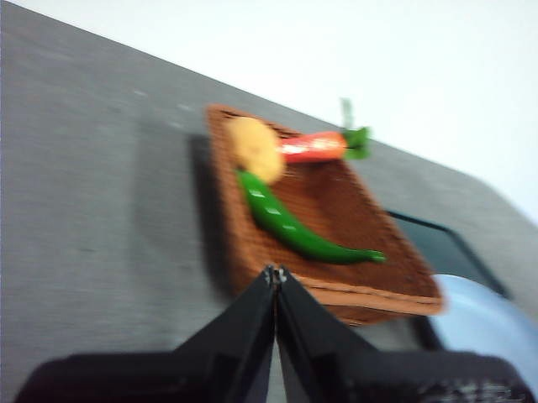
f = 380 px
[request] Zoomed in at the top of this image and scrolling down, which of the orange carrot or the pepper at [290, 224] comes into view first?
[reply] The orange carrot
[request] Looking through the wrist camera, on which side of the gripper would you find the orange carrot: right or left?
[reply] Right
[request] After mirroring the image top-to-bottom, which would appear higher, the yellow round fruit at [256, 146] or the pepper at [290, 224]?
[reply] The pepper
